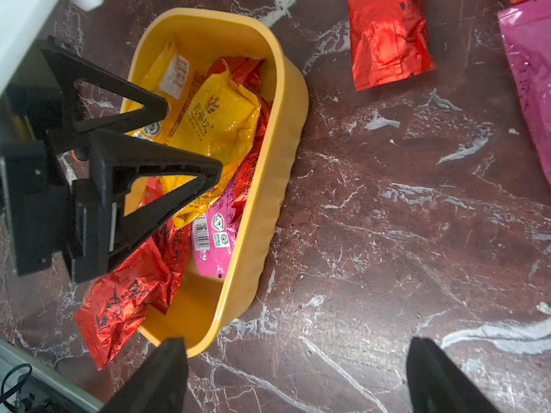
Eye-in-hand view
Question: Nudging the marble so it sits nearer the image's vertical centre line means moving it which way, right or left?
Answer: Left

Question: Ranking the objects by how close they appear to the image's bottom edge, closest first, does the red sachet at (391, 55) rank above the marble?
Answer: No

